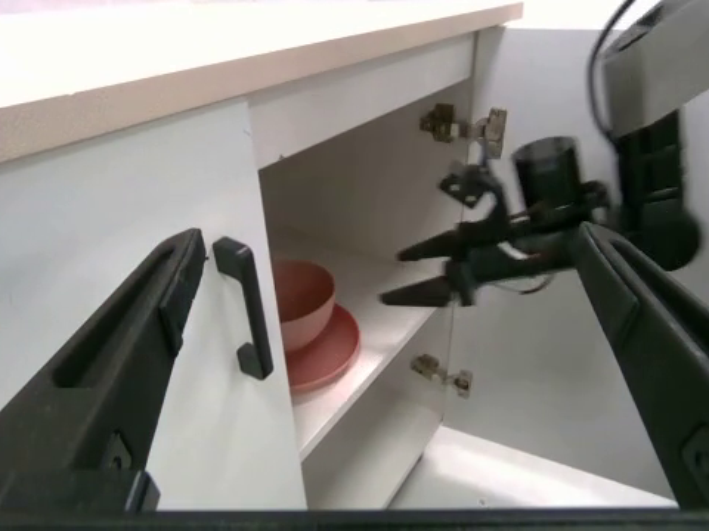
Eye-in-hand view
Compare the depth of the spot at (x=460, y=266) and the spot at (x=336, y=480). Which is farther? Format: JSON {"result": "spot at (x=336, y=480)"}
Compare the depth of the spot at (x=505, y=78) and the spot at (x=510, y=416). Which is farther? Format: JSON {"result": "spot at (x=510, y=416)"}
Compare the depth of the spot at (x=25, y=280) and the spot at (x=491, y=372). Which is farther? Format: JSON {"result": "spot at (x=491, y=372)"}
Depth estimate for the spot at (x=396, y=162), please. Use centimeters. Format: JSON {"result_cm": 66.0}
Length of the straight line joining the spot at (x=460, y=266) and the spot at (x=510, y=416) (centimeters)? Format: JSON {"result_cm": 39.2}
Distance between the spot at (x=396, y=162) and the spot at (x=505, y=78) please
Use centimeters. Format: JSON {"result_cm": 17.6}
